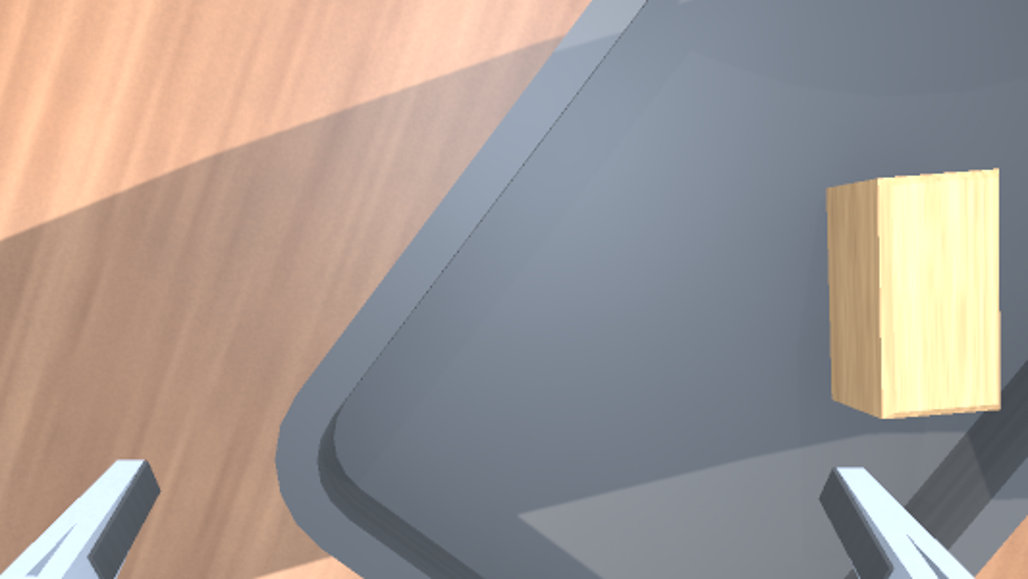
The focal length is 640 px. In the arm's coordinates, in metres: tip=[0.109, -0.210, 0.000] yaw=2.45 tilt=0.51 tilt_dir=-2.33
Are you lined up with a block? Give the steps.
Block: pixel (915, 294)
Where the gripper would land: (481, 429)
Offset right in the picture ≈ 0.074 m
Offset up in the picture ≈ 0.029 m
Picture right, in the arm's axes = (cos(yaw), sin(yaw)) = (cos(2.45), sin(2.45)) = (-0.770, 0.638)
Picture up, in the arm's axes = (-sin(yaw), cos(yaw)) = (-0.638, -0.770)
Move = offset right × picture right + offset up × picture up = 0.074 × (-0.770, 0.638) + 0.029 × (-0.638, -0.770) = (-0.075, 0.025) m
Goal = tip + move = (0.109, -0.210) + (-0.075, 0.025) = (0.034, -0.185) m
Length of the move = √((-0.075)² + 0.025²) = 0.079 m
Lined up (within 0.02 m)? 0.079 ≥ 0.02, so no
